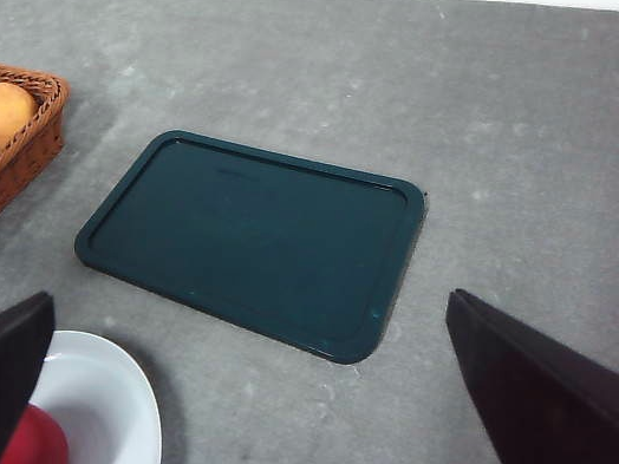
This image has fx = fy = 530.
Which direction should the gripper move sideways to line up with the plate located at [92, 387]? -> Left
From the camera's view, compared with the plate located at [92, 387], is the dark tray located at [286, 247] right or left? -> Right
Compared to the plate located at [92, 387], which way vertically is the dark tray located at [286, 247] in the image, down or up? -> Up
